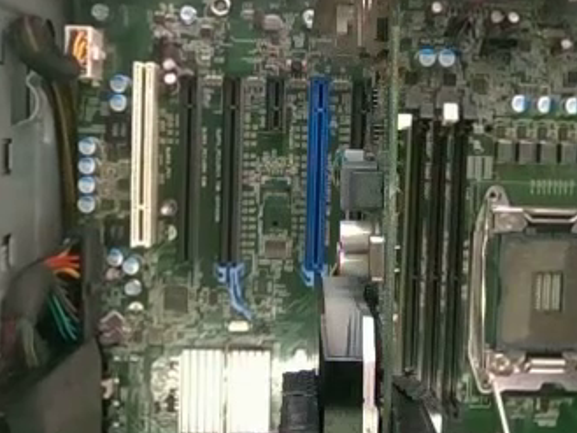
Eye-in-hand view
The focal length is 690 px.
Camera distance of the spot at pixel (195, 241)? [m]
Answer:
0.335 metres.
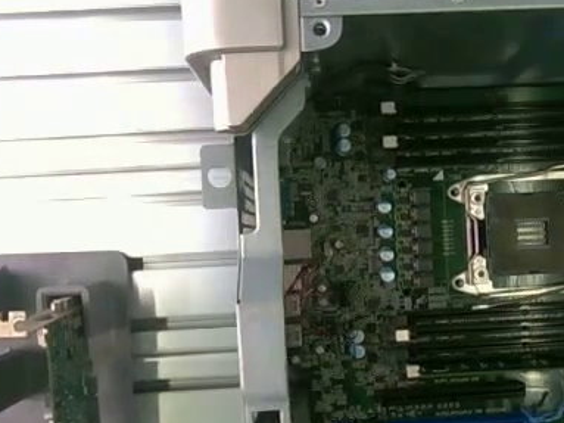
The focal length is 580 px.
Camera distance of the spot at pixel (5, 389)? [m]
Answer:
0.341 metres.
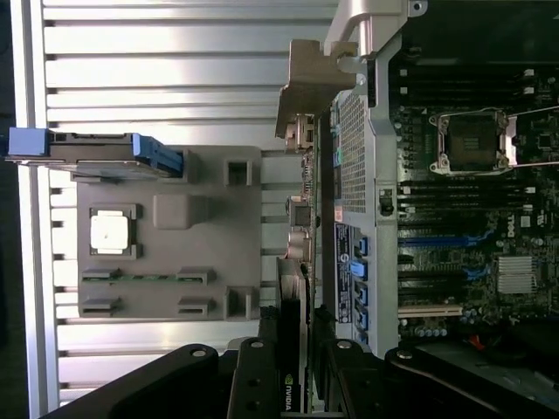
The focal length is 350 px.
Camera distance of the spot at pixel (306, 382)? [m]
Answer:
0.133 metres.
